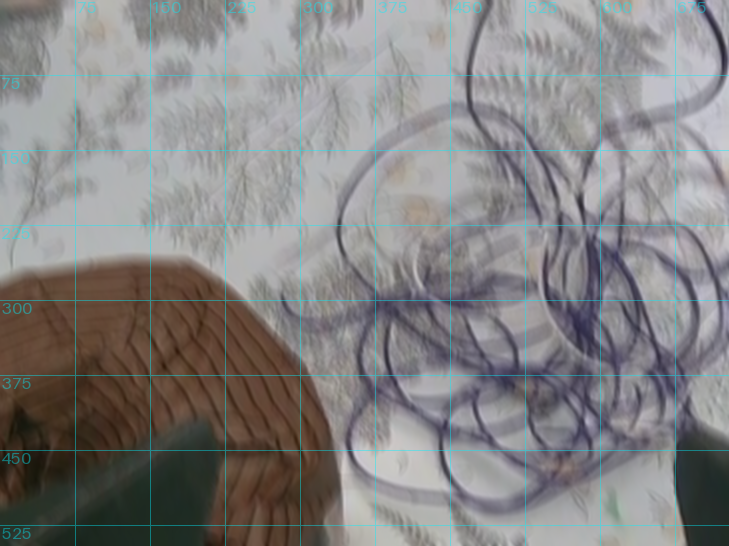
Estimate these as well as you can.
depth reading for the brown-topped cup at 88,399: 7.7 inches.
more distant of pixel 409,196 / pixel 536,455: Pixel 409,196.
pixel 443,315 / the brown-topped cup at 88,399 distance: 6.9 inches.
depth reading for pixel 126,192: 14.5 inches.
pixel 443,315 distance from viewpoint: 13.4 inches.
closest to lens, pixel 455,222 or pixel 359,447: Pixel 359,447.
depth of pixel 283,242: 14.1 inches.
